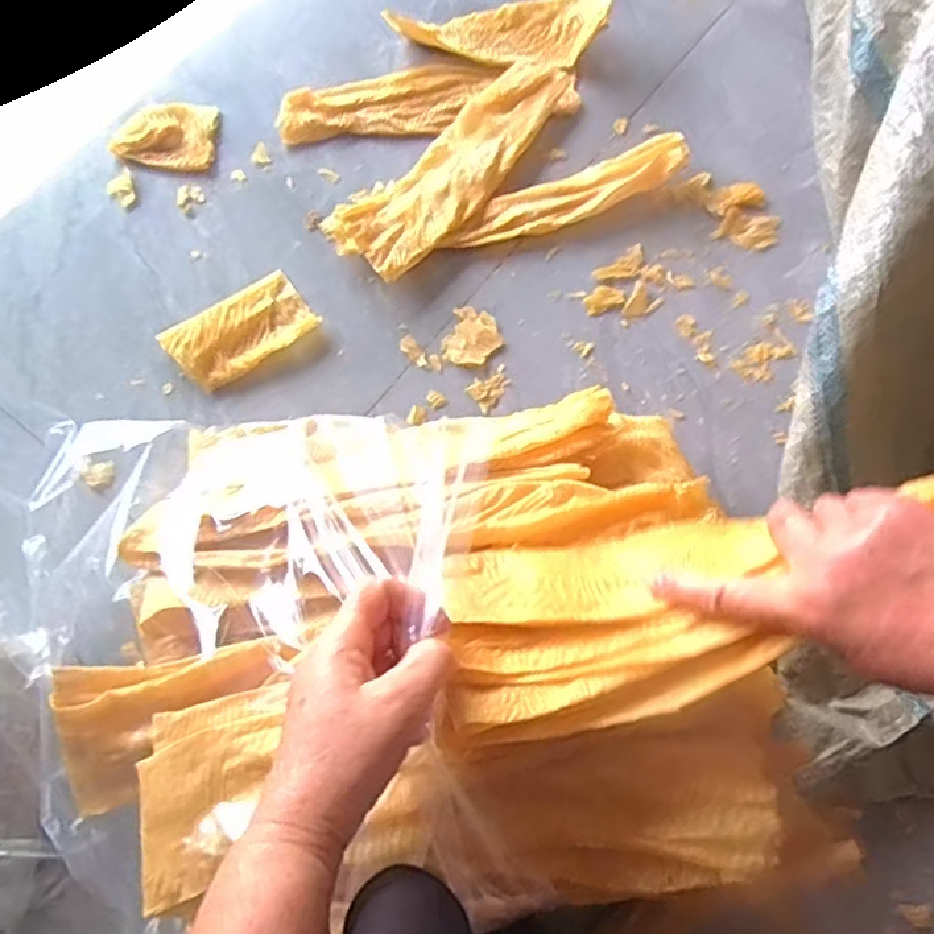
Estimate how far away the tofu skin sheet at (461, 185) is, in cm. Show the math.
Endpoints: (353, 254), (572, 75)
Actual size: about 26.9 cm
Size in pixels = sqrt((572 - 353)^2 + (254 - 75)^2) = 283 px
Focal length: about 740 px
Depth = focal length * actual size / size in pixels = 740 * 26.9 / 283 = 70.3 cm
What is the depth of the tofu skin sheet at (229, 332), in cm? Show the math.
Endpoints: (179, 369), (305, 300)
Actual size: about 12.7 cm
Size in pixels = sqrt((305 - 179)^2 + (369 - 300)^2) = 144 px
Depth = focal length * actual size / size in pixels = 740 * 12.7 / 144 = 65.3 cm
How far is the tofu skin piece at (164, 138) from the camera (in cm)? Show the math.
Endpoints: (110, 140), (216, 155)
Actual size: about 10.5 cm
Size in pixels = sqrt((216 - 110)^2 + (155 - 140)^2) = 107 px
Depth = focal length * actual size / size in pixels = 740 * 10.5 / 107 = 72.6 cm
